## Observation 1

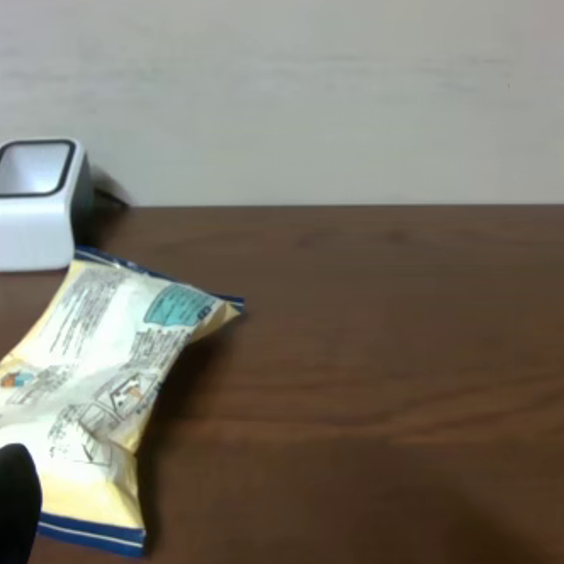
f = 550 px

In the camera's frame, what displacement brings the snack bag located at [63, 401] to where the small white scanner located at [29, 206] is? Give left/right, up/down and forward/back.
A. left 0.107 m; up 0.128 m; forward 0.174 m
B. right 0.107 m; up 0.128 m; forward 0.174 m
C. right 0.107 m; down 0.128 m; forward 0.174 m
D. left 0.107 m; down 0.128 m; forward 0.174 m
A
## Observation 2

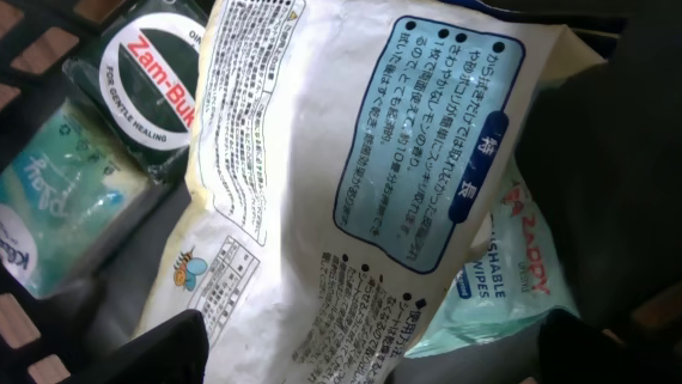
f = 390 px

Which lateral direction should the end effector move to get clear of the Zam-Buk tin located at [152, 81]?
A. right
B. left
A
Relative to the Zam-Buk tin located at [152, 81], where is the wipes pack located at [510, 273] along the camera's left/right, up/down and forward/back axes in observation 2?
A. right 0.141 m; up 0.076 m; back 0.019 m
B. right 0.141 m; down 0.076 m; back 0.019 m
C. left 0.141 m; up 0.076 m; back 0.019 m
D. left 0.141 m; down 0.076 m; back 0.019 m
B
